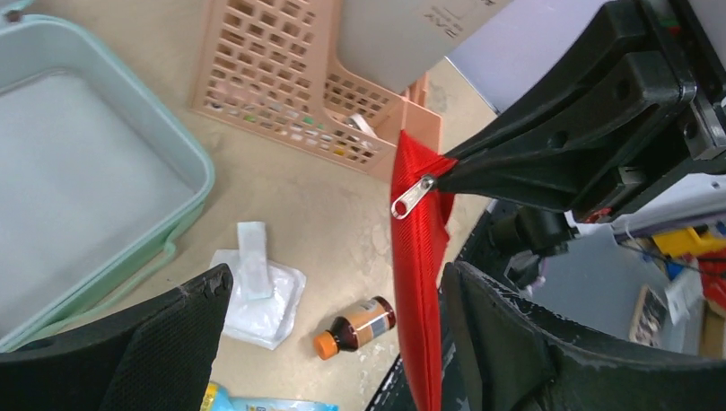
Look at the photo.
<question>In terms of distance to the camera, which is greater: point column 699, row 222 or point column 6, row 94? Answer in a sentence.</question>
<answer>It would be point column 699, row 222.</answer>
<question>What's the depth to point column 161, row 191? Answer in a sentence.</question>
<answer>That's 42.5 cm.</answer>
<question>Which is closer: point column 106, row 273, point column 150, row 176? Tell me briefly.</question>
<answer>Should be point column 106, row 273.</answer>
<question>Can you tell if point column 232, row 146 is more than 32 cm away from the camera?</question>
<answer>Yes.</answer>
<question>What's the range from the camera to point column 531, row 392? Tell me briefly.</question>
<answer>Somewhere near 8.2 cm.</answer>
<question>Between point column 699, row 222 and point column 161, row 191, how far is it? Tell me briefly.</question>
<answer>~88.7 cm</answer>
